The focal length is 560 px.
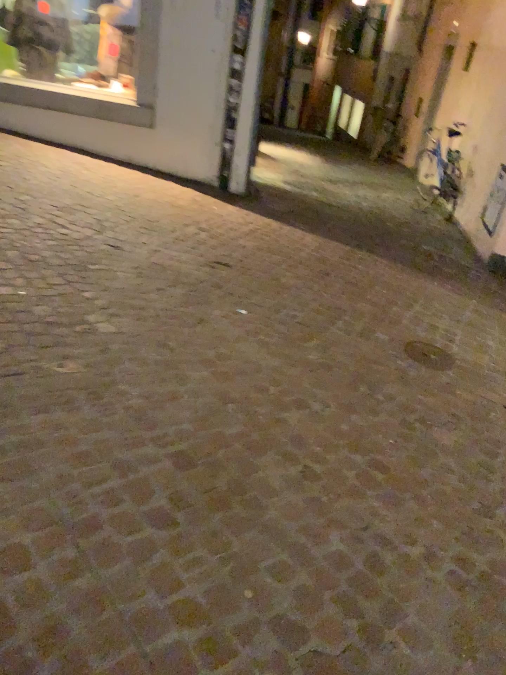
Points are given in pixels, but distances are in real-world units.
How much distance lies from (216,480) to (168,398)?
0.49 meters

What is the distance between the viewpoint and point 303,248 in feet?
14.5

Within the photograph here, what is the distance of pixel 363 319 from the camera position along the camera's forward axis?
139 inches

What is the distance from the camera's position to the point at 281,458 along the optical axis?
6.97 feet

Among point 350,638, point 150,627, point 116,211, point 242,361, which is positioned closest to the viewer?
point 150,627

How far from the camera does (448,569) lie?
5.96ft

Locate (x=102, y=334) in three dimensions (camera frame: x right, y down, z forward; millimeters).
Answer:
(-698, 22, 2621)

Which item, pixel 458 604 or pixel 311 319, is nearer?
pixel 458 604

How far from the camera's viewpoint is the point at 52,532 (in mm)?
1551

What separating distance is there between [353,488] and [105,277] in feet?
6.20

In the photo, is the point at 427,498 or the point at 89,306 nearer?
the point at 427,498

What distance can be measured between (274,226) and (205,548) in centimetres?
342

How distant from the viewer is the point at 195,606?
1.46m

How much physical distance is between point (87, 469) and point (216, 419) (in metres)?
0.59

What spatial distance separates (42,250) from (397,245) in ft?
9.87

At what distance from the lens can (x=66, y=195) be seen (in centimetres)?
433

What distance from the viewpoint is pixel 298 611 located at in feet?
5.01

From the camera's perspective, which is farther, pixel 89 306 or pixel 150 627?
pixel 89 306

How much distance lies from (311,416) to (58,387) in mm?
1052

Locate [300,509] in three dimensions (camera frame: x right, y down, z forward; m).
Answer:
(0.16, 0.61, 1.90)

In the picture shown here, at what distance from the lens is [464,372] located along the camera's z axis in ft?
10.5

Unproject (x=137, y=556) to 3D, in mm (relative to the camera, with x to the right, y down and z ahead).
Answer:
(-319, 626, 1553)

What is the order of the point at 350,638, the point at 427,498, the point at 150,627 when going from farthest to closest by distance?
the point at 427,498 → the point at 350,638 → the point at 150,627
